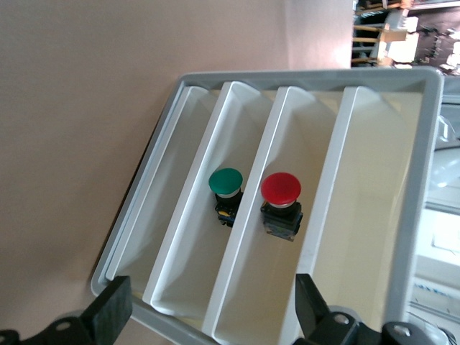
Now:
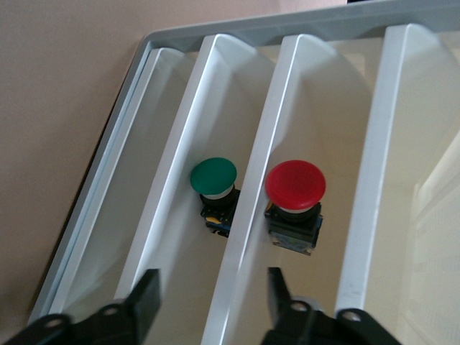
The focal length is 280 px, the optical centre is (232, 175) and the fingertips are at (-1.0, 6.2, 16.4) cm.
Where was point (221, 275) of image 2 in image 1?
[226, 254]
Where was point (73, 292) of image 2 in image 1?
[122, 262]
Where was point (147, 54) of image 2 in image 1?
[181, 90]
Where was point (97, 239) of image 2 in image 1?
[139, 226]
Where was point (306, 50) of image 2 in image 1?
[294, 96]
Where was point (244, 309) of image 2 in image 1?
[241, 280]
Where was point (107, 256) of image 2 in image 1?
[145, 238]
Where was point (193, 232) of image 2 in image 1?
[209, 222]
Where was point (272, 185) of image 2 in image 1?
[265, 189]
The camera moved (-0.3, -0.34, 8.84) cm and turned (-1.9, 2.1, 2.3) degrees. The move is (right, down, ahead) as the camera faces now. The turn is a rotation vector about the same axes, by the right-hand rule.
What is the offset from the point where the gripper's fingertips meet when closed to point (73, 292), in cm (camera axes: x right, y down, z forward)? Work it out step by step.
Same point in image 1: (122, 262)
Lens distortion: small
Without the rotation = (122, 262) rotated by (1.9, -2.1, -2.3) degrees = (115, 258)
Shift in x = 115 - 73 = 42 px
Pixels from centre = 115 - 232 = -117 px
Depth = (focal length × move right - pixels from centre × move ahead) / shift = (280 × (-0.3) - (-117) × 8.84) / 42 = (-84 - (-1034.28)) / 42 = 950.28 / 42 = 22.6 cm
Right of the camera ≈ -13.0 cm
Down from the camera ≈ 9.6 cm
Offset = (right, down, depth) - fingertips = (-13.0, 9.6, 22.6) - (-1.0, 6.2, 16.4) = (-12.0, 3.4, 6.2) cm
Is that point where the fingertips would close? no
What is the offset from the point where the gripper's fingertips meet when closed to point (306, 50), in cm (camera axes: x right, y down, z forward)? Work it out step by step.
Same point in image 1: (294, 96)
Lens distortion: small
Without the rotation = (294, 96) rotated by (1.9, -2.1, -2.3) degrees = (280, 84)
Shift in y = 84 - 50 = 34 px
Pixels from centre = 84 - 175 = -91 px
Depth = (focal length × move down - pixels from centre × move ahead) / shift = (280 × (-0.34) - (-91) × 8.84) / 34 = (-95.2 - (-804.44)) / 34 = 709.24 / 34 = 20.9 cm
Right of the camera = (x - centre x) × depth / focal length = (306 - 232) × 20.9 / 280 = 5.5 cm
Down from the camera = (y - centre y) × depth / focal length = (50 - 175) × 20.9 / 280 = -9.3 cm
Offset = (right, down, depth) - fingertips = (5.5, -9.3, 20.9) - (-1.0, 6.2, 16.4) = (6.5, -15.5, 4.5) cm
Is that point where the fingertips would close? no
